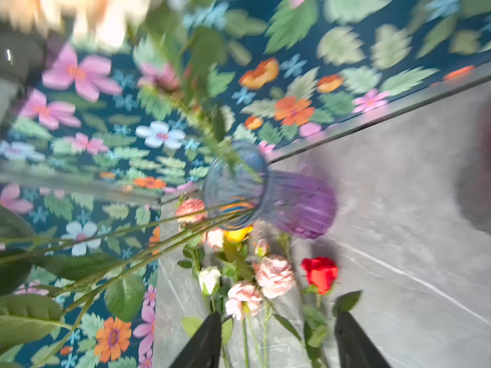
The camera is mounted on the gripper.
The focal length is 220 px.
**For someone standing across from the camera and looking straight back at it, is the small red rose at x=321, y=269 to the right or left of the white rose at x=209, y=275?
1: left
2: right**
1

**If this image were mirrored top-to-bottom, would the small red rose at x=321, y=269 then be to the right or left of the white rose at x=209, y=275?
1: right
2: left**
1

